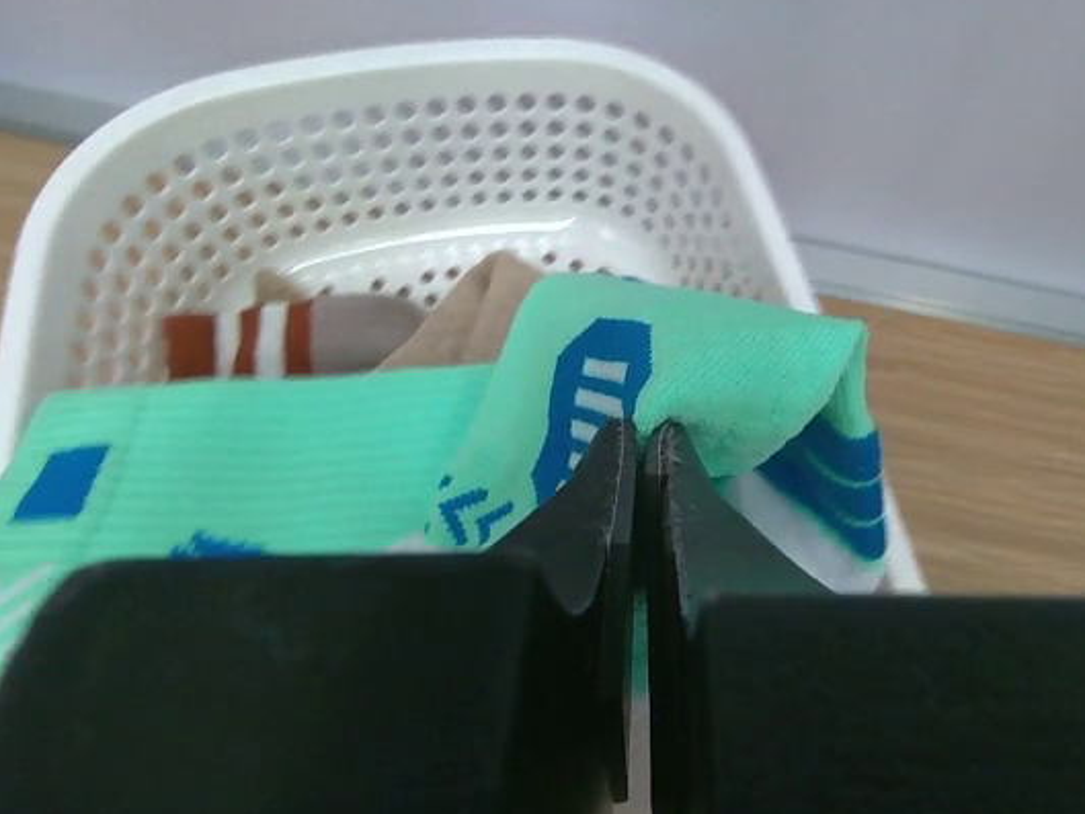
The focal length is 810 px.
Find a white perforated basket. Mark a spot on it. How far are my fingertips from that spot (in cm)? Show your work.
Where the fingertips would meet: at (642, 445), depth: about 14.9 cm
White perforated basket: at (378, 169), depth: about 32.2 cm
Forward = object depth - fingertip depth = 32.2 - 14.9 = 17.3 cm
Right of the fingertips: about -11.0 cm
Down from the fingertips: about -9.0 cm
Total distance = sqrt(forward^2 + right^2 + down^2) = sqrt(17.3^2 + (-11.0)^2 + (-9.0)^2) = 22.4 cm
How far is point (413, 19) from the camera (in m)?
0.32
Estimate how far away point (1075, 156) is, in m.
0.32
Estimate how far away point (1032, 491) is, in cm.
32.7
